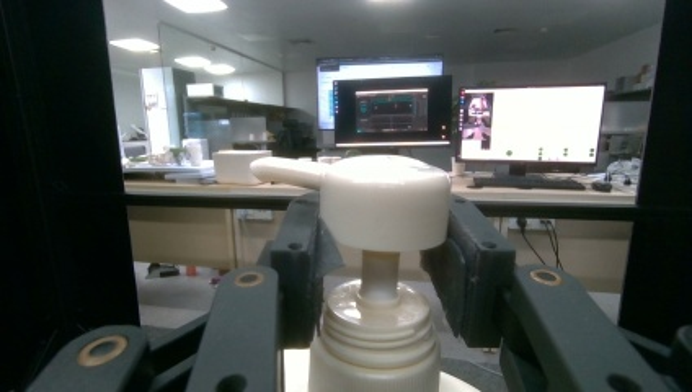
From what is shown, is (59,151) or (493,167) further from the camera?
(493,167)

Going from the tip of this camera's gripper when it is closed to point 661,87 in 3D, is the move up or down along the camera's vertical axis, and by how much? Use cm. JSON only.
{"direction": "up", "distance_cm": 28.8}

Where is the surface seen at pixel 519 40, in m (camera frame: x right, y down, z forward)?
(2.131, -1.907, 4.310)

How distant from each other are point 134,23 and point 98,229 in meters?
4.206

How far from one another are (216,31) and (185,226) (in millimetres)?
3785

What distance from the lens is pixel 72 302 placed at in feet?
4.152

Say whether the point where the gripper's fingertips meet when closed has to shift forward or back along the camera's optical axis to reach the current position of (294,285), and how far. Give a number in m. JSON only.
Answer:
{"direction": "back", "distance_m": 0.038}

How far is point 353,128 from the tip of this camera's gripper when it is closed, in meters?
1.772

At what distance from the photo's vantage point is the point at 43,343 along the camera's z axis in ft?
4.045

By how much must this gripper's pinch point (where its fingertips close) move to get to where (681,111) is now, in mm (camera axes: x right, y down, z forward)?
(852, -222, 792)

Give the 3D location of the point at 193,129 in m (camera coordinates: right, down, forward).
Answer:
(-2.095, -0.911, 4.873)

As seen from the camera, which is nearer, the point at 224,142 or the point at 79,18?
the point at 79,18

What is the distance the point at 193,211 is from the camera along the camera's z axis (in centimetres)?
167.8

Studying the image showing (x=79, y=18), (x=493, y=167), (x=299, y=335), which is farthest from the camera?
(x=493, y=167)

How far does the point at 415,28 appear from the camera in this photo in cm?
430.0

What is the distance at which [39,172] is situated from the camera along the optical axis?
3.727ft

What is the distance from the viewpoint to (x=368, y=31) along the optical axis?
4.370m

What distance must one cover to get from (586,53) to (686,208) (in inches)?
170.29

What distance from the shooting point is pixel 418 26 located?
4285 mm

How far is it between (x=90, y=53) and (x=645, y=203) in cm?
171.0

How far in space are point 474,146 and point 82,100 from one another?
1.571 metres

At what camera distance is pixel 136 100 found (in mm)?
4728

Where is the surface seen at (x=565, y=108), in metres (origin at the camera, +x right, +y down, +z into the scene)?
(0.976, -0.388, 1.564)

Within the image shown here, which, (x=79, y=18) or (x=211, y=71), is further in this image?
(x=211, y=71)

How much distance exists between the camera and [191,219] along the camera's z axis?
169.0cm

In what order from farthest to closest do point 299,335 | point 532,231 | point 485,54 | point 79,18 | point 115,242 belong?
point 485,54, point 532,231, point 115,242, point 79,18, point 299,335

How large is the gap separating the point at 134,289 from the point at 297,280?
4.909 feet
